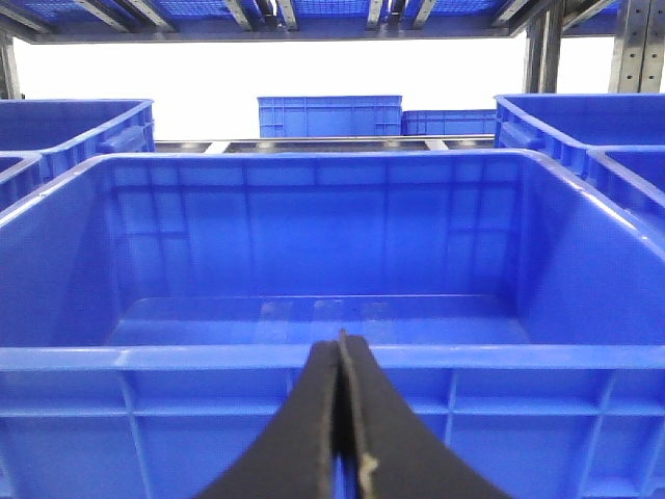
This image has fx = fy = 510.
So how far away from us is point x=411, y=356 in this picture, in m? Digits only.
0.206
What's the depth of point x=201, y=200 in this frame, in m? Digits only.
0.503
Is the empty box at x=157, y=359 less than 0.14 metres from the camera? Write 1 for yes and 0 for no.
0
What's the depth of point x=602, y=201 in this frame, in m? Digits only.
0.359
